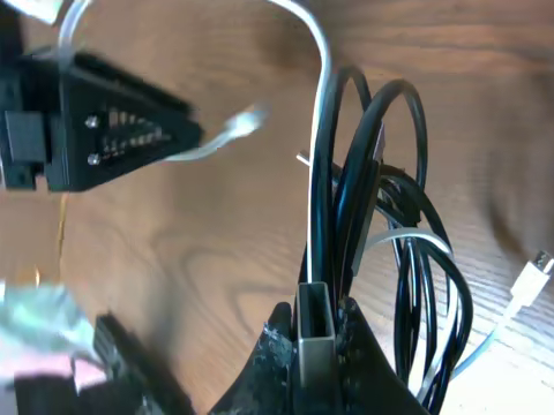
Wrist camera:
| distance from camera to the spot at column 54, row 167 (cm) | 20.8 |
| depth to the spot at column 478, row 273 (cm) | 21.3 |
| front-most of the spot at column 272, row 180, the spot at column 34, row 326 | spot at column 272, row 180 |
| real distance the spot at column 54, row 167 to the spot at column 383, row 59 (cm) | 22.4 |
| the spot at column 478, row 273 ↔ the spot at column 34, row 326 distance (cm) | 106.9 |
